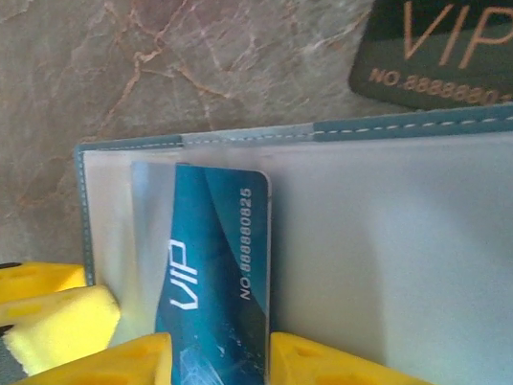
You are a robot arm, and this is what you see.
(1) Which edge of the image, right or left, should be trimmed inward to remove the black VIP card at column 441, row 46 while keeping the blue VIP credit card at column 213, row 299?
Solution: right
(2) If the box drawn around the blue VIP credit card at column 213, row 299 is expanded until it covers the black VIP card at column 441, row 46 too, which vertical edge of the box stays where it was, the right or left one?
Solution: left
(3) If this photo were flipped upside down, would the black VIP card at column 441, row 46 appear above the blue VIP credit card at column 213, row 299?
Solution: no
